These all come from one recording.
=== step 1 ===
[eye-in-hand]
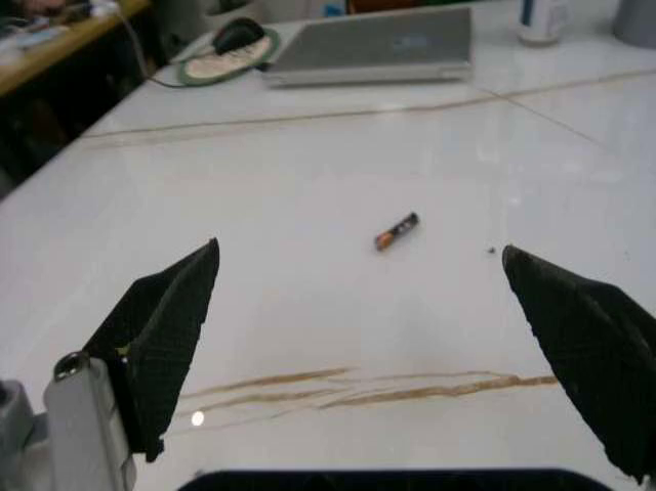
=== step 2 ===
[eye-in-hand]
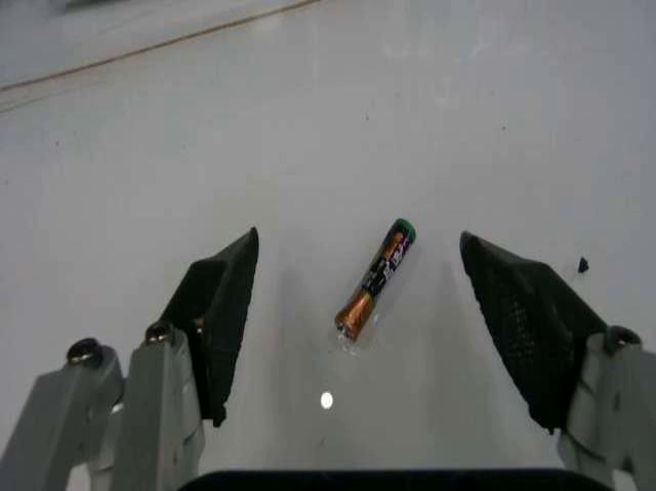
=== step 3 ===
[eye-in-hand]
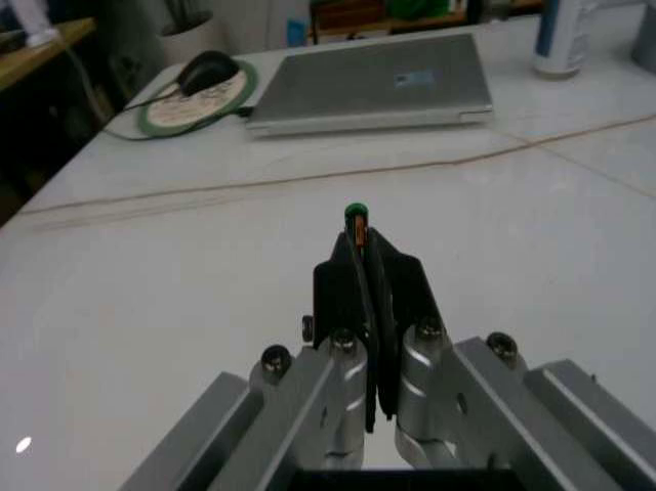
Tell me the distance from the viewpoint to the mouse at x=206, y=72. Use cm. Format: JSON {"estimate_cm": 57.1}
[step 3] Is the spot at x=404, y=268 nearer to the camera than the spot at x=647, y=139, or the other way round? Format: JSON {"estimate": "spot at x=404, y=268"}
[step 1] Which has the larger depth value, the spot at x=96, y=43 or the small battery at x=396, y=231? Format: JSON {"estimate": "spot at x=96, y=43"}
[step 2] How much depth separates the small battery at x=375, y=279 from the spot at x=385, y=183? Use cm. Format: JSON {"estimate_cm": 2.8}
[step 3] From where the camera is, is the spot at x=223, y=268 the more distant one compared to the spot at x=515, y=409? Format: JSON {"estimate": true}
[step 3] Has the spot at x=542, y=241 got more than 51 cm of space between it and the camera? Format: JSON {"estimate": false}
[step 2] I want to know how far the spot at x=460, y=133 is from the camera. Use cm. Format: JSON {"estimate_cm": 15.9}
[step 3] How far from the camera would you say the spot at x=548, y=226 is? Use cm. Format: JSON {"estimate_cm": 27.2}
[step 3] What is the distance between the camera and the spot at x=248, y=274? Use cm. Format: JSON {"estimate_cm": 30.3}
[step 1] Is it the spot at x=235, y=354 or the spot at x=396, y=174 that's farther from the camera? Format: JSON {"estimate": "spot at x=396, y=174"}
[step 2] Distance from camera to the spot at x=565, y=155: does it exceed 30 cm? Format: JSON {"estimate": false}
